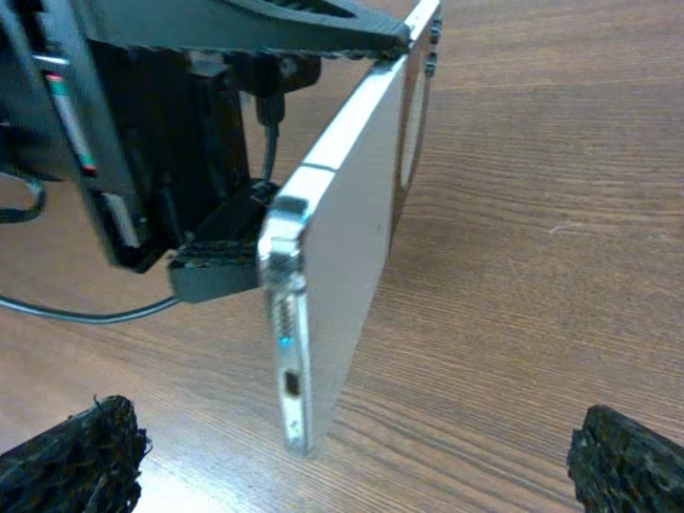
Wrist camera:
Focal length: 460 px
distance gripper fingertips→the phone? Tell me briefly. I estimate 4.4 cm.
